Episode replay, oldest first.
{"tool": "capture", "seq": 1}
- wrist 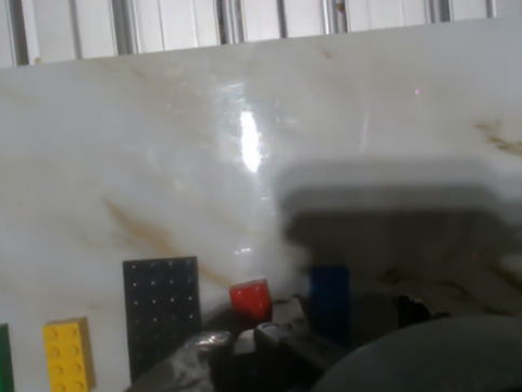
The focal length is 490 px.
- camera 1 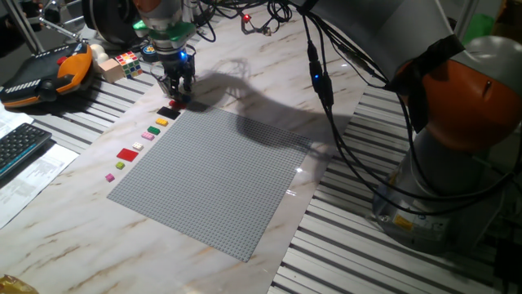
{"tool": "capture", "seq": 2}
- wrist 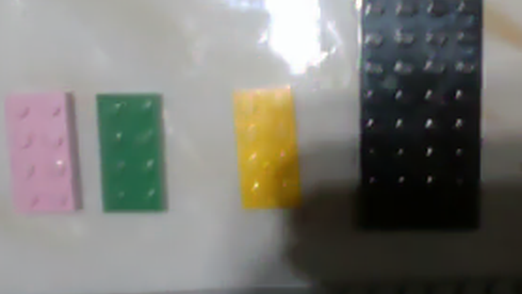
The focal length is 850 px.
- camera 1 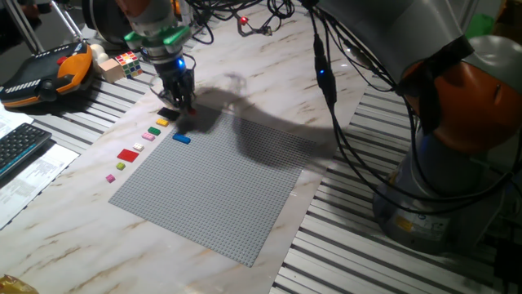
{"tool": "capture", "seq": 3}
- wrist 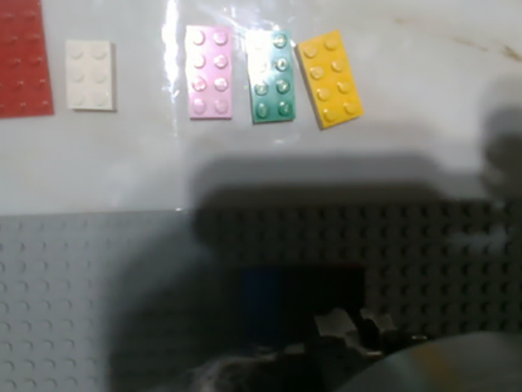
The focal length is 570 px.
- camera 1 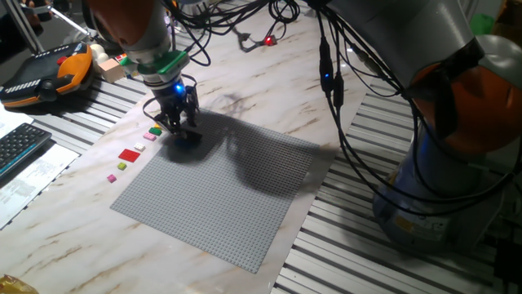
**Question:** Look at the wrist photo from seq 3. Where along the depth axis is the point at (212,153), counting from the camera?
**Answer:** 217 mm.

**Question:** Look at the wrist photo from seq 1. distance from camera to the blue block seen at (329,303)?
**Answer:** That's 213 mm.

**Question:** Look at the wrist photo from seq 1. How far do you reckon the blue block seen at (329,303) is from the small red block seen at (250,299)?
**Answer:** It comes to 34 mm.

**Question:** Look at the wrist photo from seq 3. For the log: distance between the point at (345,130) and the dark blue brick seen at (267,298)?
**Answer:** About 71 mm.

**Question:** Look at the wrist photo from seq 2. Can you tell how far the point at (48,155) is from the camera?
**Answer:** It's 226 mm away.

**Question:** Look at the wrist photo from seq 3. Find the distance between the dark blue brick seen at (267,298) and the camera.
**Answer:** It's roughly 220 mm from the lens.

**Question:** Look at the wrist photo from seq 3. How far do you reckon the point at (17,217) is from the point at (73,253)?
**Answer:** My estimate is 25 mm.

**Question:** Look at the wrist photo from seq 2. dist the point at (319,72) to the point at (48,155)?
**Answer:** 75 mm or so.

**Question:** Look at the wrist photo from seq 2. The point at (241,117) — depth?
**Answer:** Roughly 226 mm from the viewpoint.

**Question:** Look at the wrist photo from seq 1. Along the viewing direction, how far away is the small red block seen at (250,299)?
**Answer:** The camera is 213 mm from the small red block seen at (250,299).

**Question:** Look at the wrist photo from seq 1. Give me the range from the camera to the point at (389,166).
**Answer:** It's about 217 mm away.

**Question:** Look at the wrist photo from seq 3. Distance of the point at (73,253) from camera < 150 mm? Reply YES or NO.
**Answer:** NO

